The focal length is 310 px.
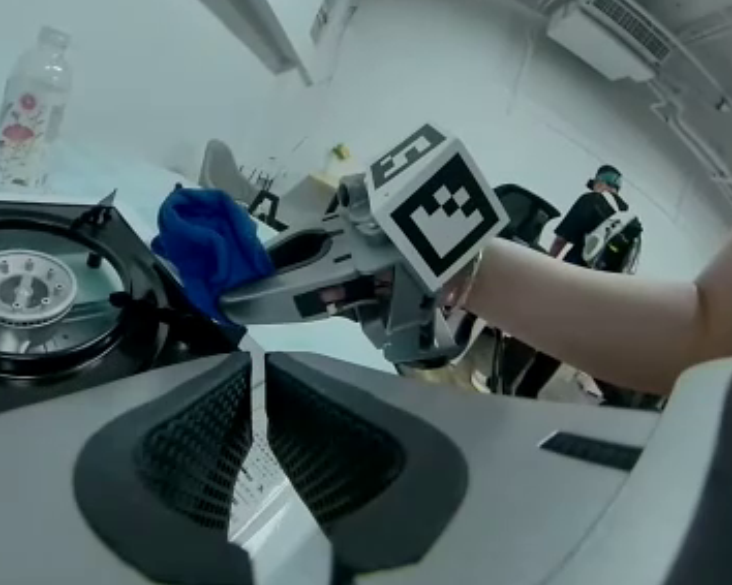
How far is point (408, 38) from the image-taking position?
2397 millimetres

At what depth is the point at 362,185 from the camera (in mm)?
212

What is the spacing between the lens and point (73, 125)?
52.4 centimetres

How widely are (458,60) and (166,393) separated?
11.114 ft

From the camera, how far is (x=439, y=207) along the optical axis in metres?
0.171

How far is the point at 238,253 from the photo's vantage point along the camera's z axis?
195mm

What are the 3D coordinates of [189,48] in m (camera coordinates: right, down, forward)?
(-0.622, -0.922, 0.810)

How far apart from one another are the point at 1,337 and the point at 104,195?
1.378 ft

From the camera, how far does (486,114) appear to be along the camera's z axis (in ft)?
9.002

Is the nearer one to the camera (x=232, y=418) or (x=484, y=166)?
(x=232, y=418)

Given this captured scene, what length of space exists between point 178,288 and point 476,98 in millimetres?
3276

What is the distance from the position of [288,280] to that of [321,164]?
9.386 feet

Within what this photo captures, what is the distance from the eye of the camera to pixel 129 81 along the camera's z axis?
632mm

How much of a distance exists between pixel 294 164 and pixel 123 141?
2124 mm

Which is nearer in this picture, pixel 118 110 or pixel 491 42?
pixel 118 110

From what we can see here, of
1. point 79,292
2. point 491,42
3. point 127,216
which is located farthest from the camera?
point 491,42

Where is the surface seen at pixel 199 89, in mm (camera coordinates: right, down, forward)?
(-692, -884, 1037)

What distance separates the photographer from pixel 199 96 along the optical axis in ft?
3.515

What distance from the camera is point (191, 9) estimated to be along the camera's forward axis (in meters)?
0.682

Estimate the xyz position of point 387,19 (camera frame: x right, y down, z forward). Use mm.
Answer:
(404, -2459, 2305)

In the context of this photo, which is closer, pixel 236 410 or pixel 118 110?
pixel 236 410

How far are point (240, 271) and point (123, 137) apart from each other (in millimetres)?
1044

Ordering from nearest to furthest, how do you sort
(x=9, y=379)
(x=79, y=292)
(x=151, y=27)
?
(x=9, y=379)
(x=79, y=292)
(x=151, y=27)
